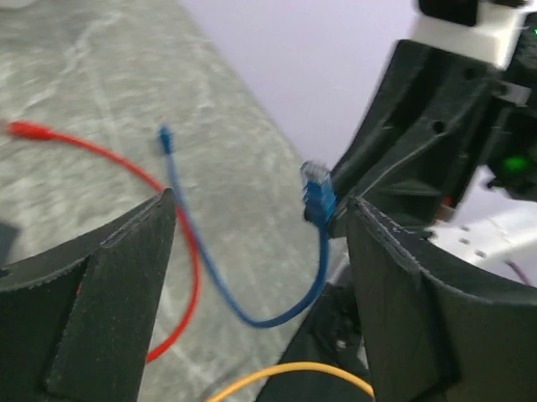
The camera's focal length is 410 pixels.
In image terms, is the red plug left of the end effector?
Yes.

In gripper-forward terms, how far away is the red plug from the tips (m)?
0.15 meters.

